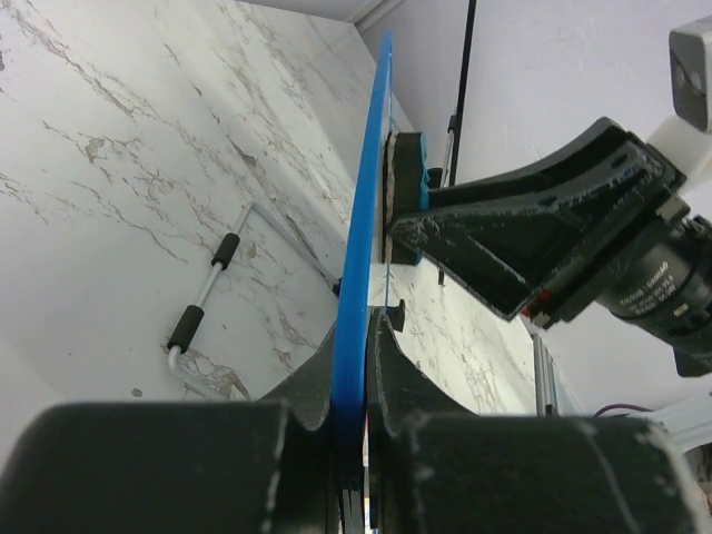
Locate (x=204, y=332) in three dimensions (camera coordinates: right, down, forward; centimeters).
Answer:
(-9.0, 3.6, 24.8)

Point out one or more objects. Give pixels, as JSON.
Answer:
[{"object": "whiteboard", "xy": [373, 167]}]

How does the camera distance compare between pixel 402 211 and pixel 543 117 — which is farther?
pixel 543 117

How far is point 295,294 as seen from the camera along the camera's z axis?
1.076 ft

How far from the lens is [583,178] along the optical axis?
0.201m

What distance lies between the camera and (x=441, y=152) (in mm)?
837

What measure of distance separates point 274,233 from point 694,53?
0.877 ft

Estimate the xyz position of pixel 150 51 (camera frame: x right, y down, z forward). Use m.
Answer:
(-0.149, -0.153, 0.304)

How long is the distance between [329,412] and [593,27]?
0.825m

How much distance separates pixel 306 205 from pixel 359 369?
0.318m

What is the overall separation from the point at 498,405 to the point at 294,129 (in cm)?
44.2

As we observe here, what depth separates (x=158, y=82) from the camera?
0.977 feet

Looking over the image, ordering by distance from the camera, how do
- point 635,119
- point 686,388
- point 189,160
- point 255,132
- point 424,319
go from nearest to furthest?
point 189,160 → point 255,132 → point 424,319 → point 635,119 → point 686,388

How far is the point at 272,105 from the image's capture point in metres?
0.412

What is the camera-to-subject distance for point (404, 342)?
1.442ft

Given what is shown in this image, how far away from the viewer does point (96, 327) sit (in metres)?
0.200

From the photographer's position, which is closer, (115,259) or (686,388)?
(115,259)

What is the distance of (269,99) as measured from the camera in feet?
1.353
